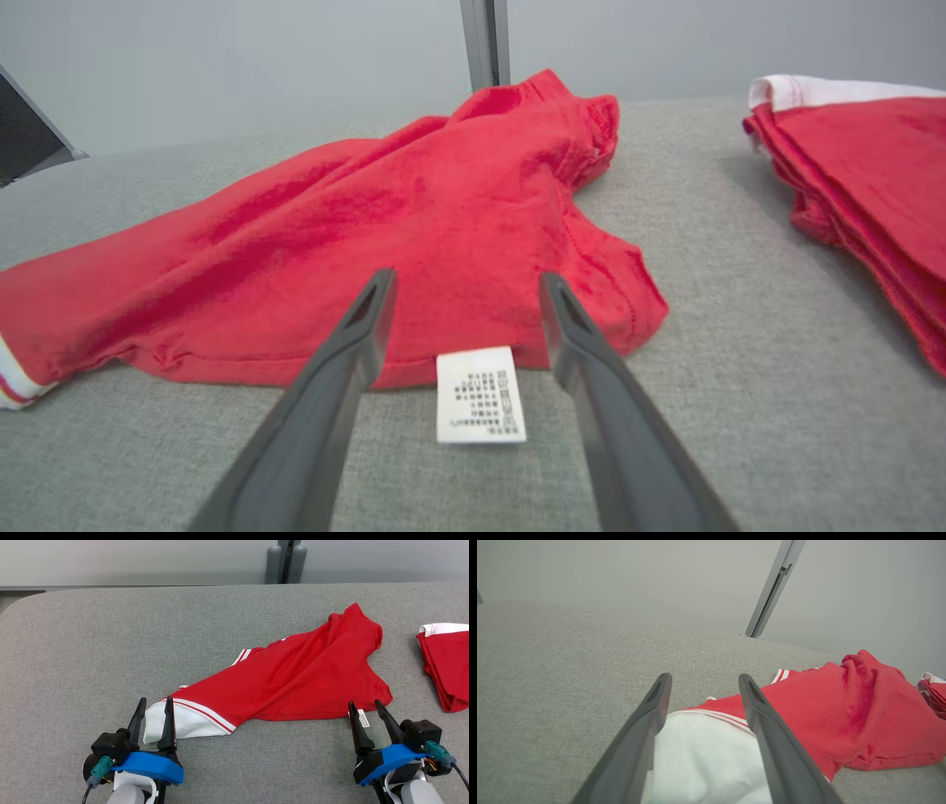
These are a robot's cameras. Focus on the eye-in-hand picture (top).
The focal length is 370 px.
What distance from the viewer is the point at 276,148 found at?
1.085ft

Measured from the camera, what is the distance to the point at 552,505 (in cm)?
10.7

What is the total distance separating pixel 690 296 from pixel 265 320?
0.572 feet

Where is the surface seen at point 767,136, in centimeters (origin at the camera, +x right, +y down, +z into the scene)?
(14.7, -6.3, 17.5)

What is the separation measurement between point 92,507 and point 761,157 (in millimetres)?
362

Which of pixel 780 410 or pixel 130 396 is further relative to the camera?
pixel 130 396

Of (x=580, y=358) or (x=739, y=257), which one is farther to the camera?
(x=739, y=257)

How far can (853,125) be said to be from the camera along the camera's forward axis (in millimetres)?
163

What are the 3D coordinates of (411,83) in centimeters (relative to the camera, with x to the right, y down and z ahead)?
(-10.1, -30.0, 60.0)

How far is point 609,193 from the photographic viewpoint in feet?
0.67

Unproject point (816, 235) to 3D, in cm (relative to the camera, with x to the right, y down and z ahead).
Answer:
(15.5, -1.2, 15.7)

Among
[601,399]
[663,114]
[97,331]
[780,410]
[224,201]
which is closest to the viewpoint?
[601,399]

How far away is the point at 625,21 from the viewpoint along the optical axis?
1.619ft

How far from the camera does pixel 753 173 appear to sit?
203 mm

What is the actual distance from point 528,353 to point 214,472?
0.12 meters

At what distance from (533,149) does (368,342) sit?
0.12m

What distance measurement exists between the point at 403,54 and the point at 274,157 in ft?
1.17

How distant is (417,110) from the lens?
2.067ft

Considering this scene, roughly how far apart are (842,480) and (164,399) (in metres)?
0.24

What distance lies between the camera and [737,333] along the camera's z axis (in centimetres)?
13.6

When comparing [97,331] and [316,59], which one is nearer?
[97,331]

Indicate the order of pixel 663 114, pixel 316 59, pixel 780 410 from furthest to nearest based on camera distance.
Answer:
pixel 316 59
pixel 663 114
pixel 780 410

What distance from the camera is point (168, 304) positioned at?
0.502ft
